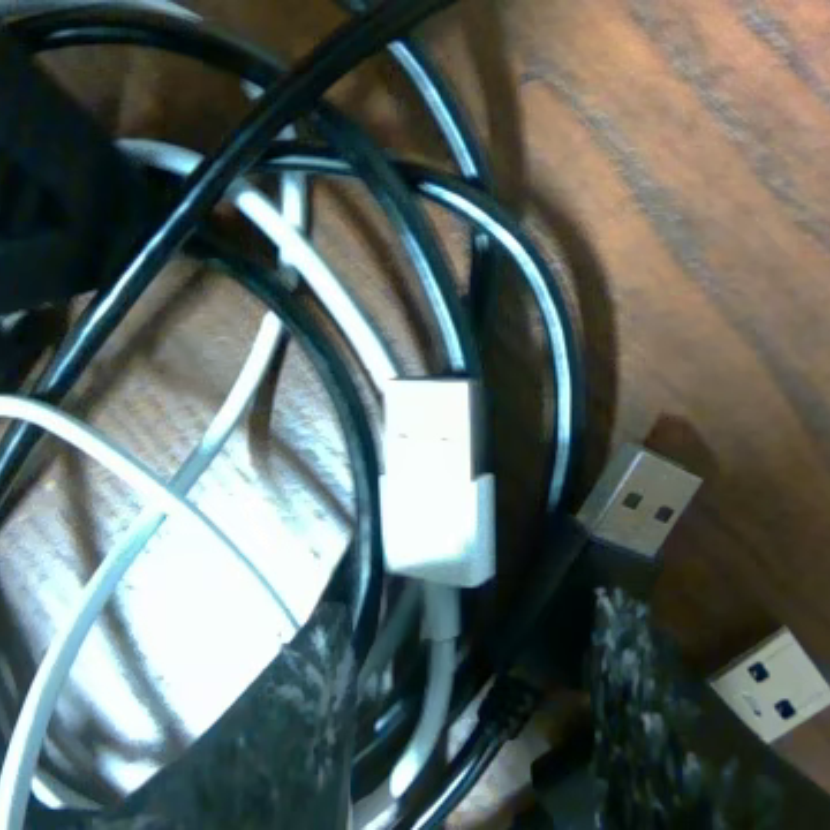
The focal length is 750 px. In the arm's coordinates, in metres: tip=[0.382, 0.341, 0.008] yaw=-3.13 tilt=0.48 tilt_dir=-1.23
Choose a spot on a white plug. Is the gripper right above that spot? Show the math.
White plug: pixel (775, 690)
Spot straight below the gripper: (457, 676)
Error right in the picture: about 0.041 m
Error up in the picture: about -0.001 m
Picture right, in the arm's axes = (cos(yaw), sin(yaw)) = (cos(-3.13), sin(-3.13)) = (-1.000, -0.012)
Picture up, in the arm's axes = (-sin(yaw), cos(yaw)) = (0.012, -1.000)
Move = error right * picture right + error up * picture up = 0.041 * (-1.000, -0.012) + (-0.001) * (0.012, -1.000) = (-0.041, 0.001) m
Goal = tip + move = (0.382, 0.341) + (-0.041, 0.001) = (0.341, 0.342) m
Distance to move = sqrt((-0.041)^2 + 0.001^2) = 0.041 m
Lined up (within 0.02 m)? 0.041 >= 0.02, so no
